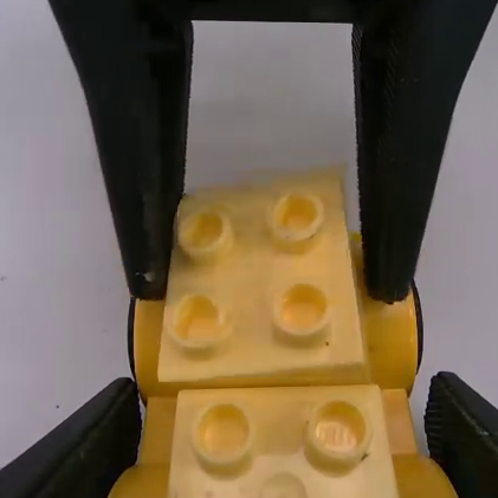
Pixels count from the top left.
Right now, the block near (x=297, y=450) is 1.3 in from the gripper tips.
